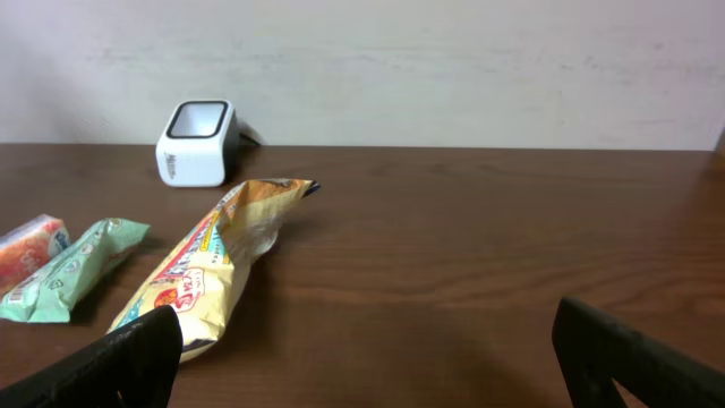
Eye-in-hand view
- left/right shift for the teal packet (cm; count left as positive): 25.3
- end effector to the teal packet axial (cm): 15.4
